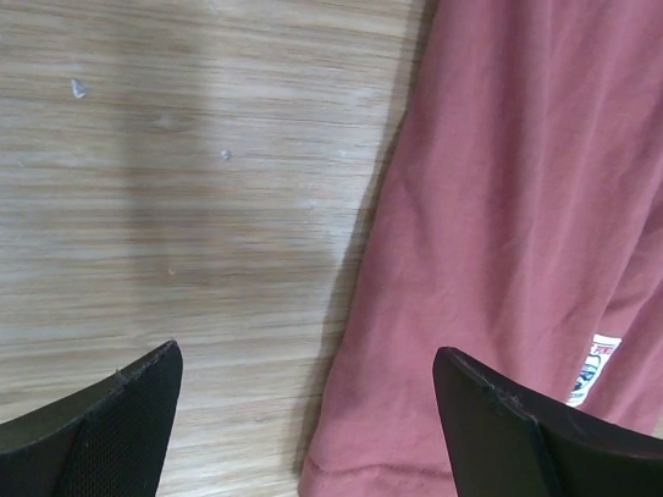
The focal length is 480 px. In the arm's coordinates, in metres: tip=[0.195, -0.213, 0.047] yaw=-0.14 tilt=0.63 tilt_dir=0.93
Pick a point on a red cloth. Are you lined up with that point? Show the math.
Red cloth: pixel (545, 220)
Going straight down, the gripper lands at: (280, 313)
Offset right in the picture ≈ 0.116 m
Offset up in the picture ≈ 0.029 m
Picture right, in the arm's axes = (cos(yaw), sin(yaw)) = (cos(-0.14), sin(-0.14)) = (0.990, -0.140)
Picture up, in the arm's axes = (-sin(yaw), cos(yaw)) = (0.140, 0.990)
Move = offset right × picture right + offset up × picture up = 0.116 × (0.990, -0.140) + 0.029 × (0.140, 0.990) = (0.119, 0.012) m
New position = tip + move = (0.195, -0.213) + (0.119, 0.012) = (0.314, -0.201) m
Length of the move = √(0.119² + 0.012²) = 0.120 m
Lined up (within 0.02 m)? 0.120 ≥ 0.02, so no
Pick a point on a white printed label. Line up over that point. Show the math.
White printed label: pixel (605, 344)
Going straight down, the gripper lands at: (280, 313)
Offset right in the picture ≈ 0.166 m
Offset up in the picture ≈ -0.035 m
Picture right, in the arm's axes = (cos(yaw), sin(yaw)) = (cos(-0.14), sin(-0.14)) = (0.990, -0.140)
Picture up, in the arm's axes = (-sin(yaw), cos(yaw)) = (0.140, 0.990)
Move = offset right × picture right + offset up × picture up = 0.166 × (0.990, -0.140) + (-0.035) × (0.140, 0.990) = (0.159, -0.058) m
New position = tip + move = (0.195, -0.213) + (0.159, -0.058) = (0.354, -0.271) m
Length of the move = √(0.159² + (-0.058)²) = 0.169 m
Already lined up (within 0.02 m)? 0.169 ≥ 0.02, so no
